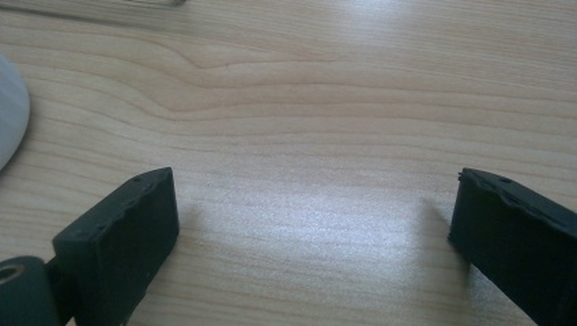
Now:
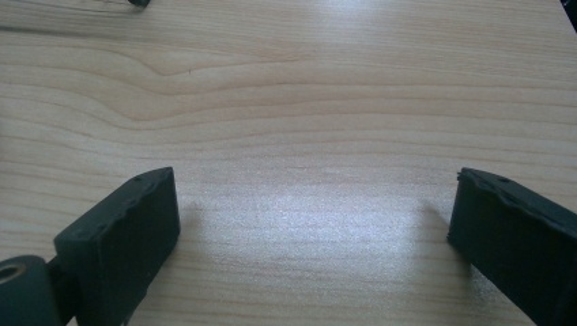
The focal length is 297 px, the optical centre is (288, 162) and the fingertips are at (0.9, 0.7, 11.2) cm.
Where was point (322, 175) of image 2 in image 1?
[356, 177]
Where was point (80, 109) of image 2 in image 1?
[120, 96]
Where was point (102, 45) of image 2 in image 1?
[143, 35]
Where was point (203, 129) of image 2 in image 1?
[238, 124]
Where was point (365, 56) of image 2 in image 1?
[402, 60]
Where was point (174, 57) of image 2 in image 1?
[212, 51]
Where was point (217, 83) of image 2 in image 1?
[253, 79]
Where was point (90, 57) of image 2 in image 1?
[131, 46]
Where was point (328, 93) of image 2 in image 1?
[364, 95]
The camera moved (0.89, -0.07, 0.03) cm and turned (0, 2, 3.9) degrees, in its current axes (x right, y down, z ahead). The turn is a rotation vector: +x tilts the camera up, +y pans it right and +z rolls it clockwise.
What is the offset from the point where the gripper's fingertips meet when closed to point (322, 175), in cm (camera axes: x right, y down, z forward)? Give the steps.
In image 1: (356, 177)
Lens distortion: small
Corrected for the turn = (356, 177) rotated by (0, -2, -3.9) degrees = (346, 173)
Disparity in x = 346 - 322 = 24 px
Pixels from centre = 346 - 288 = 58 px
Depth = (focal length * move right - pixels from centre * move ahead) / disparity = (297 * 0.89 - 58 * 0.03) / 24 = (264.33 - 1.74) / 24 = 262.59 / 24 = 10.9 cm
Right of the camera = (x - centre x) * depth / focal length = (322 - 288) * 10.9 / 297 = 1.2 cm
Down from the camera = (y - centre y) * depth / focal length = (175 - 162) * 10.9 / 297 = 0.5 cm
Offset = (right, down, depth) - fingertips = (1.2, 0.5, 10.9) - (0.9, 0.7, 11.2) = (0.3, -0.2, -0.3) cm
Between the fingers? yes
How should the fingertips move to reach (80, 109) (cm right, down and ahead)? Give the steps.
In image 1: (120, 96)
Lens distortion: small
Corrected for the turn = (120, 96) rotated by (0, -2, -3.9) degrees = (102, 107)
Disparity in x = 102 - 80 = 22 px
Pixels from centre = 102 - 288 = -186 px
Depth = (focal length * move right - pixels from centre * move ahead) / disparity = (297 * 0.89 - (-186) * 0.03) / 22 = (264.33 - (-5.58)) / 22 = 269.91 / 22 = 12.3 cm
Right of the camera = (x - centre x) * depth / focal length = (80 - 288) * 12.3 / 297 = -8.6 cm
Down from the camera = (y - centre y) * depth / focal length = (109 - 162) * 12.3 / 297 = -2.2 cm
Offset = (right, down, depth) - fingertips = (-8.6, -2.2, 12.3) - (0.9, 0.7, 11.2) = (-9.5, -2.9, 1.1) cm
Between the fingers? no
